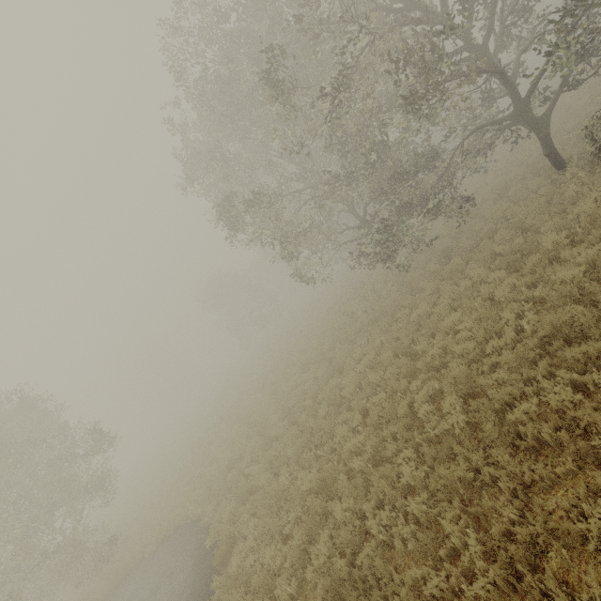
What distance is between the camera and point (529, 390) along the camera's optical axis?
584cm

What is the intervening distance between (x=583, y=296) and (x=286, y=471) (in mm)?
9679

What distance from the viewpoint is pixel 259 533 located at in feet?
27.8

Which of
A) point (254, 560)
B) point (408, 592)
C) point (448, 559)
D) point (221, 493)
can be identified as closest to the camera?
point (408, 592)

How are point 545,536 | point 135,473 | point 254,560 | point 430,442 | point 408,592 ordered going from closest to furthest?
1. point 545,536
2. point 408,592
3. point 430,442
4. point 254,560
5. point 135,473

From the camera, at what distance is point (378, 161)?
1398 centimetres

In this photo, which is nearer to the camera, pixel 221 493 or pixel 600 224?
pixel 600 224

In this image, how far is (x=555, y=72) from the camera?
8.74 meters

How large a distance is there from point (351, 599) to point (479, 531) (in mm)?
2325

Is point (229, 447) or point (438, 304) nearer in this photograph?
point (438, 304)

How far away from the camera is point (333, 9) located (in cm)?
1394

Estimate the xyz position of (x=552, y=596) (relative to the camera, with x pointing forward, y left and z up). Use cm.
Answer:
(343, -287, -338)

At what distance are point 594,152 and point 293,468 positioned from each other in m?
14.7

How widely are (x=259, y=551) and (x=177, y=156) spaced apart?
66.2 feet

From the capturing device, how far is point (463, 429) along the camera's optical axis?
624 cm

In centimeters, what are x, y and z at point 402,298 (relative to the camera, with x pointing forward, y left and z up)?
(1445, -490, 11)

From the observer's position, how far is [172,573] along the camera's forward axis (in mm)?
11477

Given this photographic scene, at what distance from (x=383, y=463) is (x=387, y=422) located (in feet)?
4.97

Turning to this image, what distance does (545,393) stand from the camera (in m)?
5.26

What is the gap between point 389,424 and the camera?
320 inches

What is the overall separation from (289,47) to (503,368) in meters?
17.2

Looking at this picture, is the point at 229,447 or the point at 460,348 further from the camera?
the point at 229,447
